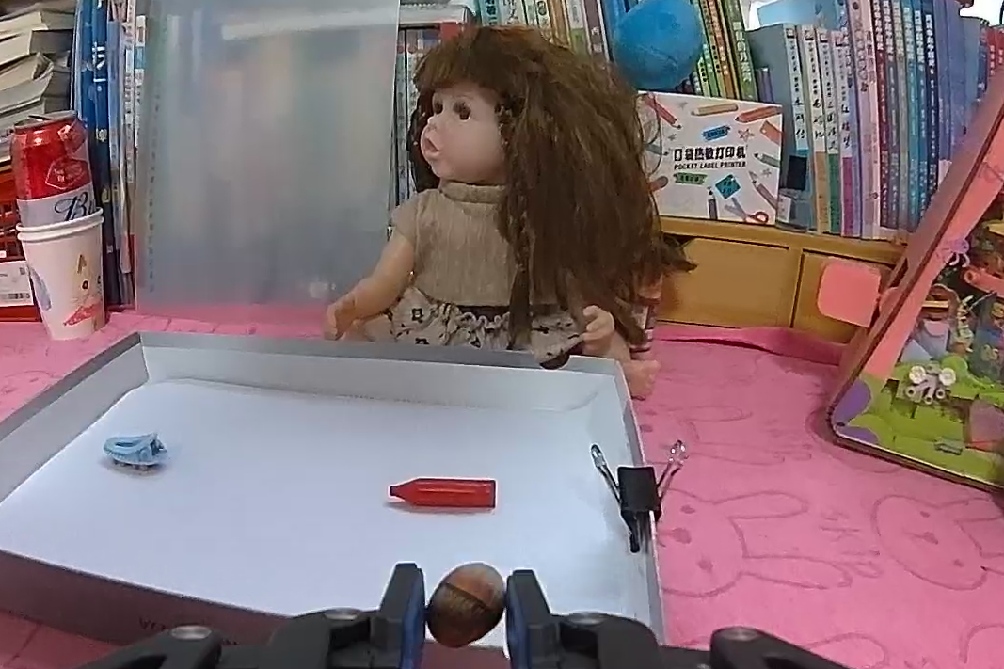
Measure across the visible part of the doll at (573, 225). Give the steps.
True size ≈ 19.8 cm
Endpoints: (414, 178), (684, 259)
Size in pixels = √((684 − 414)² + (259 − 178)²) = 282 px
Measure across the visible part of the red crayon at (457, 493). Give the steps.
True size ≈ 4.7 cm
Endpoints: (390, 493), (495, 493)
Size in pixels = 495 − 390 = 105 px
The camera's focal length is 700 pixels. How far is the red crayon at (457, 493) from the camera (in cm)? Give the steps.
Depth = focal length × true size / size in pixels = 700 × 4.7 / 105 = 31.3 cm
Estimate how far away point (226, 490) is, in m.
0.319
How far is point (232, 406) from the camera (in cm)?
39.6
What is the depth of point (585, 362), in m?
0.393
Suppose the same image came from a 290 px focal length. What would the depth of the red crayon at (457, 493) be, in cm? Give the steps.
Depth = focal length × true size / size in pixels = 290 × 4.7 / 105 = 13.0 cm
